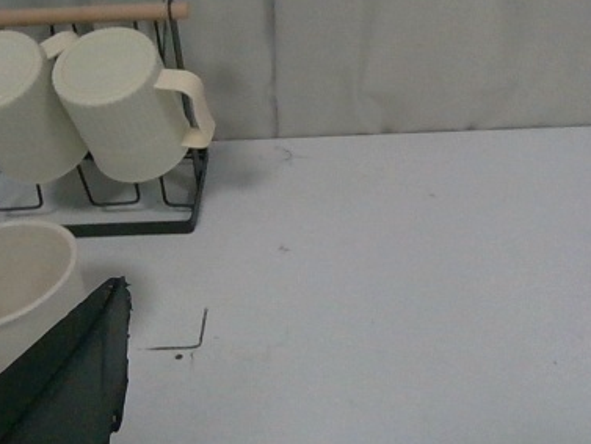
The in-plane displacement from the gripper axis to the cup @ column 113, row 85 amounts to 141 mm to the left and 110 mm down.
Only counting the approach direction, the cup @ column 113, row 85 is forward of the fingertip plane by 309 mm.
